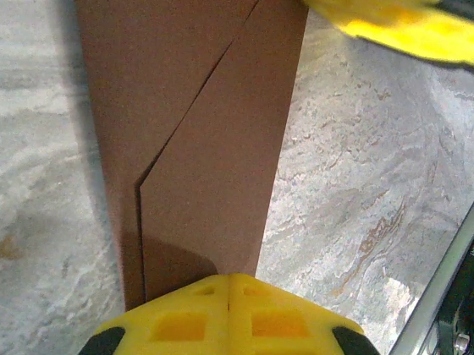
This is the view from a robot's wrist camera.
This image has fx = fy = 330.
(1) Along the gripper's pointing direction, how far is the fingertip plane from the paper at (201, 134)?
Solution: 0.9 cm from the fingertips.
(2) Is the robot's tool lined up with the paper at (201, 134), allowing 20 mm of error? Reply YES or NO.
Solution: NO
